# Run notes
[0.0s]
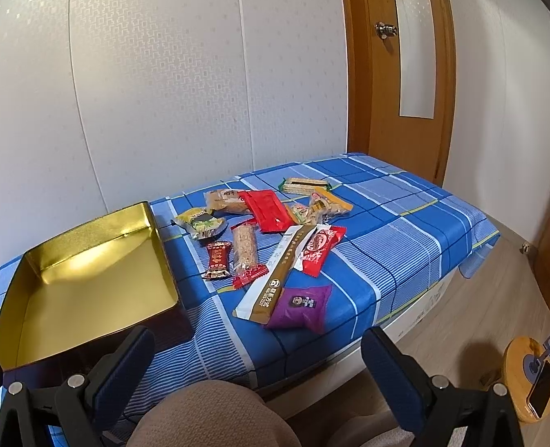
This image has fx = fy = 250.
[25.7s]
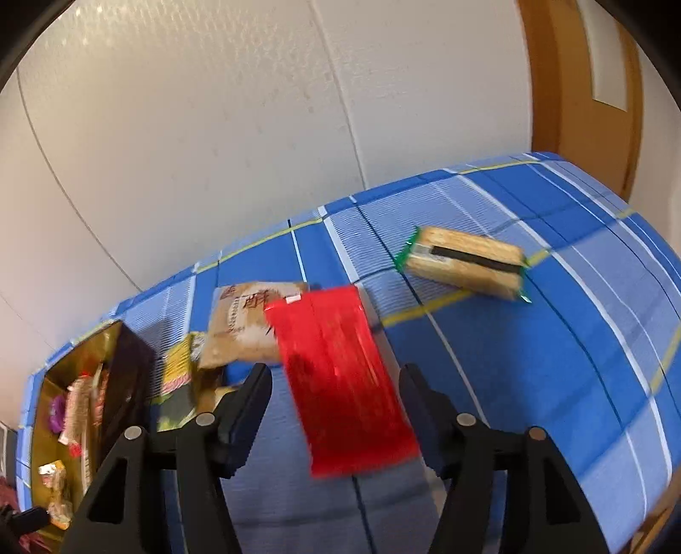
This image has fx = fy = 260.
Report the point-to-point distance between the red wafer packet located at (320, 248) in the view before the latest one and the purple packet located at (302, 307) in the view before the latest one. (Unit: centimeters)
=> 11.3 centimetres
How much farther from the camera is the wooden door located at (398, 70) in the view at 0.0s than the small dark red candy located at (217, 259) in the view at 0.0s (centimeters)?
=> 49.9 centimetres
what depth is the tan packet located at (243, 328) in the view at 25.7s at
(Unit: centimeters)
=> 17.2 centimetres
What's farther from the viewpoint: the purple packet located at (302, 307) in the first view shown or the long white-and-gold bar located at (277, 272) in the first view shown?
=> the long white-and-gold bar
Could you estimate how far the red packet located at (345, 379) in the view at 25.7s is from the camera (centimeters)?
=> 13.9 centimetres
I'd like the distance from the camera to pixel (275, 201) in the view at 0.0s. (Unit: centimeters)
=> 43.1 centimetres
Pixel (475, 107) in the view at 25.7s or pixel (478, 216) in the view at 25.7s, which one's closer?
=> pixel (478, 216) in the view at 25.7s
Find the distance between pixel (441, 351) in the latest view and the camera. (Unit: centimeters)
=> 15.6 centimetres
